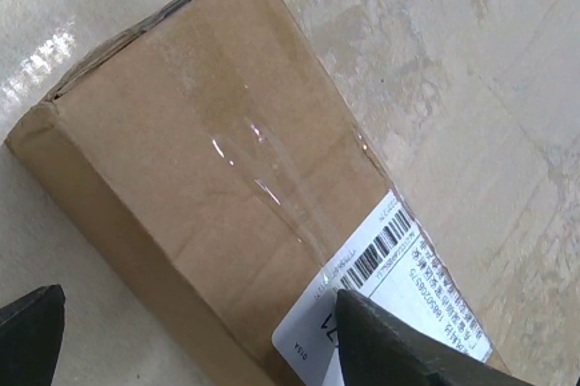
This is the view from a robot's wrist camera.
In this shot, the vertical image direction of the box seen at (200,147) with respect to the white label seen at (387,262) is up.
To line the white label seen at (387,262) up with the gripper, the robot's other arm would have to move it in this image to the left.
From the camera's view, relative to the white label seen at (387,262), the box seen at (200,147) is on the left.
